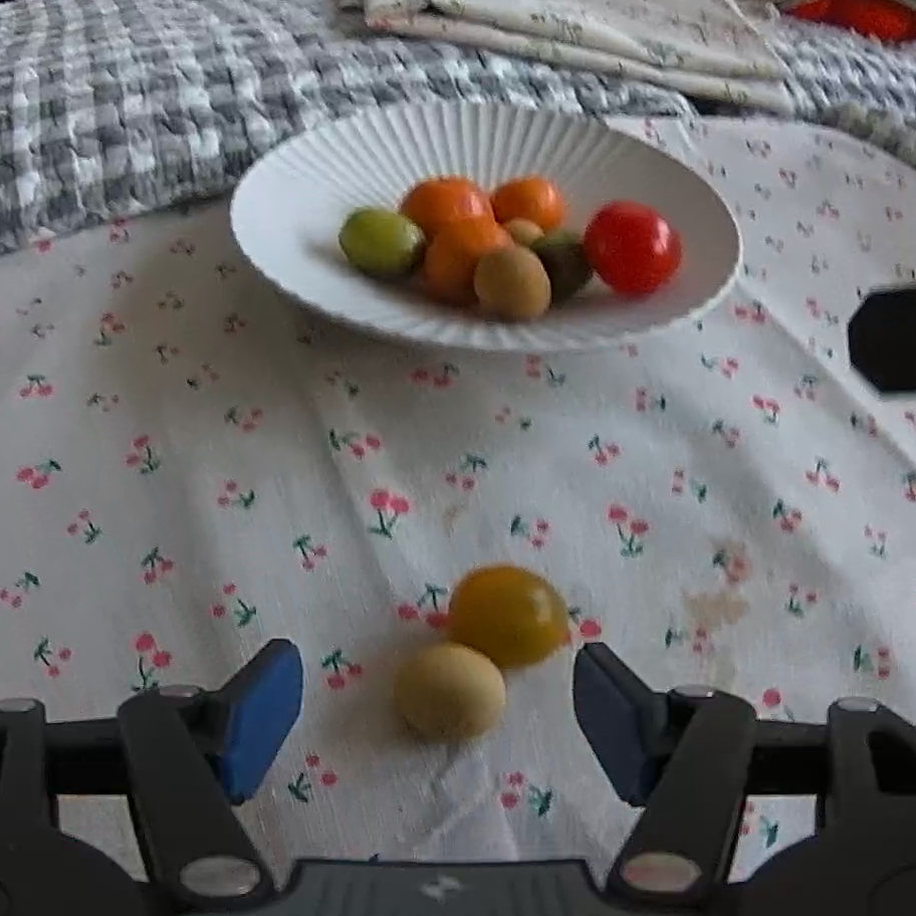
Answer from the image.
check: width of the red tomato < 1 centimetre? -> No.
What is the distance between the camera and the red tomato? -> Looks like 26.0 centimetres.
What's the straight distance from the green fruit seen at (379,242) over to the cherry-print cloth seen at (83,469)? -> Around 13.9 centimetres.
